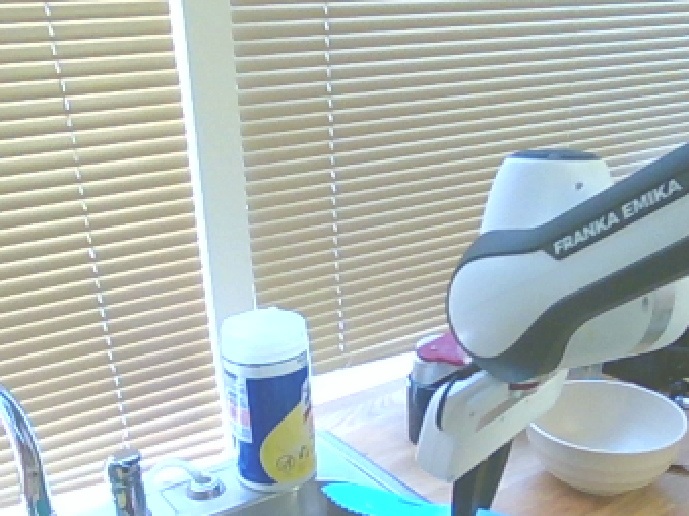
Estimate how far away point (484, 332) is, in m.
0.517
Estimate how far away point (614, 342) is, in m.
0.531
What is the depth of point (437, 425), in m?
0.639
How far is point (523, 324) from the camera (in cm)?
49.8
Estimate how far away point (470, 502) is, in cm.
73.9
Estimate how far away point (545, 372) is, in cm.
51.5
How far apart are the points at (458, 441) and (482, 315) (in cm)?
15.5
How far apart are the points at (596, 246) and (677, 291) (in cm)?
12.6
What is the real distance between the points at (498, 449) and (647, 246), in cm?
33.2
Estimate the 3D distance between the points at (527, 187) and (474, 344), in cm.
14.1
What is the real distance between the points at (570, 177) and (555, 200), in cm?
1.8
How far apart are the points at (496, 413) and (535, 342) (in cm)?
19.5
